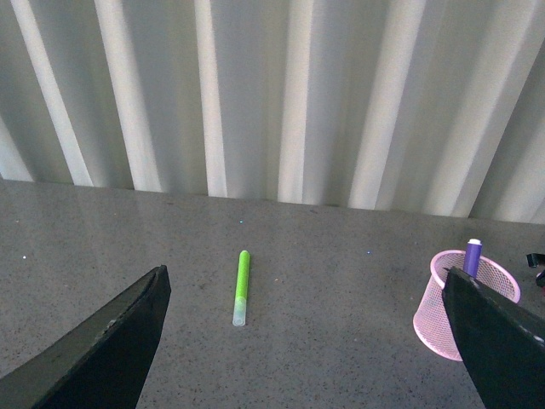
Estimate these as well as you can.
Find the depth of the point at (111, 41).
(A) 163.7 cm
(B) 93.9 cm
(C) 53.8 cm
(C) 53.8 cm
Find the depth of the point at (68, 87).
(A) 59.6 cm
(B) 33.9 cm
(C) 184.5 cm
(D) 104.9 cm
(A) 59.6 cm
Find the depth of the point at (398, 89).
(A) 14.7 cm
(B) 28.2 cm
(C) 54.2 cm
(C) 54.2 cm
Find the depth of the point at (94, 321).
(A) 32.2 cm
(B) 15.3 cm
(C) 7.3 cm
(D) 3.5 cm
(C) 7.3 cm
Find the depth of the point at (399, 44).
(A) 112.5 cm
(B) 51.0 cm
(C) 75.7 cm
(B) 51.0 cm
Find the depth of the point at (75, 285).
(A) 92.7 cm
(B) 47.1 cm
(B) 47.1 cm
